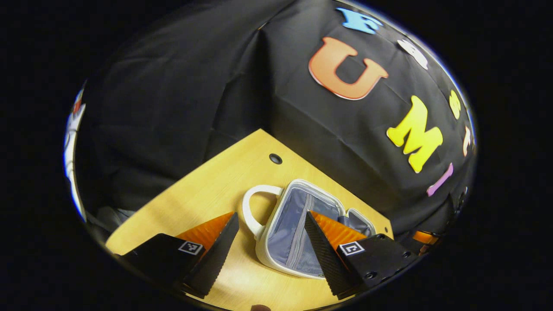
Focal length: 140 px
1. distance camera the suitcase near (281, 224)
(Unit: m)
0.231
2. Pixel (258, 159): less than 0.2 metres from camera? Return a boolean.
false
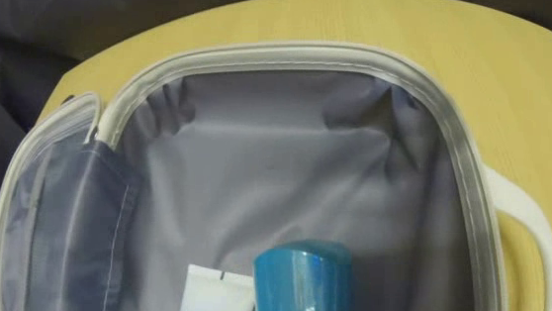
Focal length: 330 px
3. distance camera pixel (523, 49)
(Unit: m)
0.314
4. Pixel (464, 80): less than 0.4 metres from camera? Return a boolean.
true
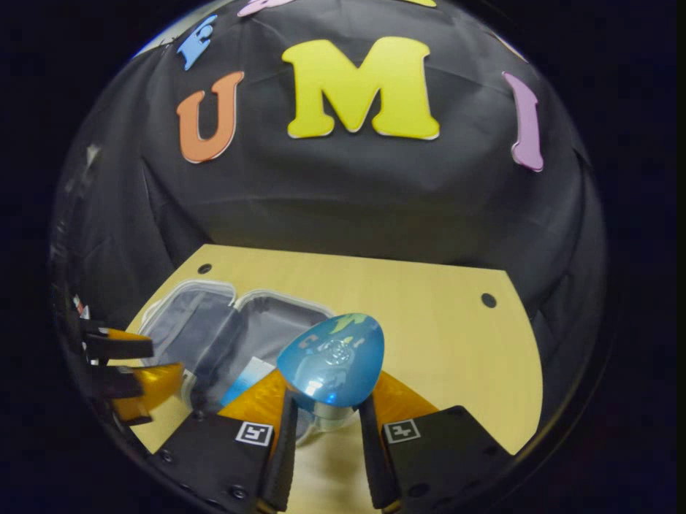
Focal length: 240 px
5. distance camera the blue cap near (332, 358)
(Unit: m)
0.088
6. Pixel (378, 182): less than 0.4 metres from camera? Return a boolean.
false
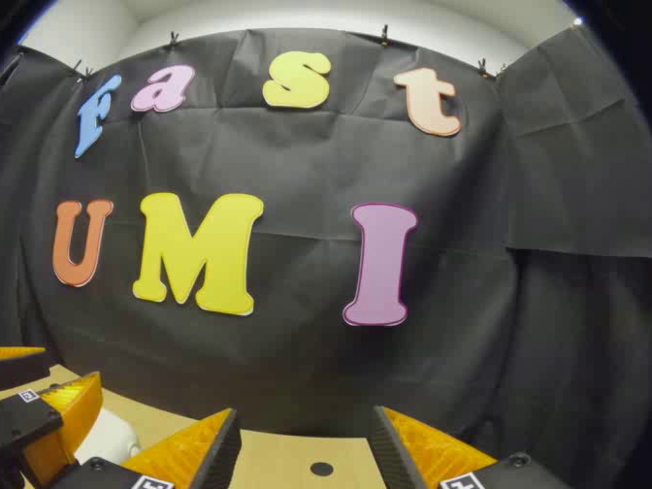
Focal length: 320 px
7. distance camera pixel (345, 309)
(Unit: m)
0.733
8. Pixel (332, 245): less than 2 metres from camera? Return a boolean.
true
